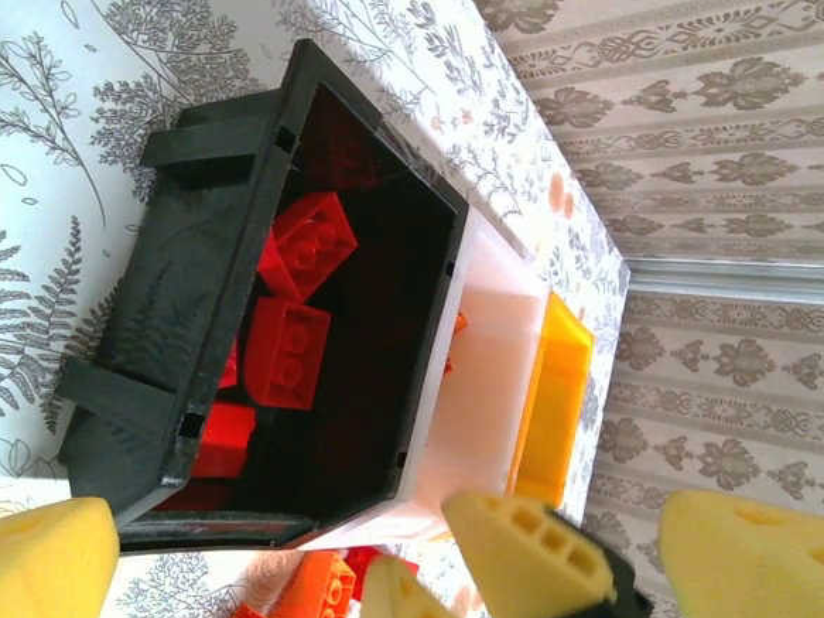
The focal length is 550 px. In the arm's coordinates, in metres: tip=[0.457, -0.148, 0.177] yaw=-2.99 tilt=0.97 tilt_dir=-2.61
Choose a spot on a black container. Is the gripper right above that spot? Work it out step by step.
Black container: at (240, 157)
Where the gripper would land: (14, 386)
Offset right in the image: about 0.046 m
Offset up in the image: about 0.073 m
Image right, in the arm's axes = (cos(yaw), sin(yaw)) = (cos(-2.99), sin(-2.99)) = (-0.989, -0.151)
Image up, in the arm's axes = (-sin(yaw), cos(yaw)) = (0.151, -0.989)
Move = offset right * image right + offset up * image up = 0.046 * (-0.989, -0.151) + 0.073 * (0.151, -0.989) = (-0.034, -0.079) m
Goal = tip + move = (0.457, -0.148) + (-0.034, -0.079) = (0.423, -0.227) m
Length of the move = sqrt((-0.034)^2 + (-0.079)^2) = 0.086 m
Lined up (within 0.02 m)? 0.086 >= 0.02, so no
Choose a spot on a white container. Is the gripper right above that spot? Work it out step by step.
White container: at (471, 407)
Where the gripper would land: (14, 386)
Offset right in the image: about 0.237 m
Offset up in the image: about -0.062 m
Image right, in the arm's axes = (cos(yaw), sin(yaw)) = (cos(-2.99), sin(-2.99)) = (-0.989, -0.151)
Image up, in the arm's axes = (-sin(yaw), cos(yaw)) = (0.151, -0.989)
Move = offset right * image right + offset up * image up = 0.237 * (-0.989, -0.151) + (-0.062) * (0.151, -0.989) = (-0.244, 0.026) m
Goal = tip + move = (0.457, -0.148) + (-0.244, 0.026) = (0.213, -0.122) m
Length of the move = sqrt((-0.244)^2 + 0.026^2) = 0.245 m
Lined up (within 0.02 m)? 0.245 >= 0.02, so no
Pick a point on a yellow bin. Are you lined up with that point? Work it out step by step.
Yellow bin: at (551, 409)
Where the gripper would land: (14, 386)
Offset right in the image: about 0.356 m
Offset up in the image: about -0.092 m
Image right, in the arm's axes = (cos(yaw), sin(yaw)) = (cos(-2.99), sin(-2.99)) = (-0.989, -0.151)
Image up, in the arm's axes = (-sin(yaw), cos(yaw)) = (0.151, -0.989)
Move = offset right * image right + offset up * image up = 0.356 * (-0.989, -0.151) + (-0.092) * (0.151, -0.989) = (-0.366, 0.037) m
Goal = tip + move = (0.457, -0.148) + (-0.366, 0.037) = (0.091, -0.111) m
Length of the move = sqrt((-0.366)^2 + 0.037^2) = 0.368 m
Lined up (within 0.02 m)? 0.368 >= 0.02, so no
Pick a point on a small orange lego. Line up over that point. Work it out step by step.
Small orange lego: at (313, 605)
Where the gripper would land: (14, 386)
Offset right in the image: about 0.120 m
Offset up in the image: about -0.145 m
Image right, in the arm's axes = (cos(yaw), sin(yaw)) = (cos(-2.99), sin(-2.99)) = (-0.989, -0.151)
Image up, in the arm's axes = (-sin(yaw), cos(yaw)) = (0.151, -0.989)
Move = offset right * image right + offset up * image up = 0.120 * (-0.989, -0.151) + (-0.145) * (0.151, -0.989) = (-0.141, 0.125) m
Goal = tip + move = (0.457, -0.148) + (-0.141, 0.125) = (0.316, -0.023) m
Length of the move = sqrt((-0.141)^2 + 0.125^2) = 0.188 m
Lined up before the move (within 0.02 m)? 0.188 >= 0.02, so no
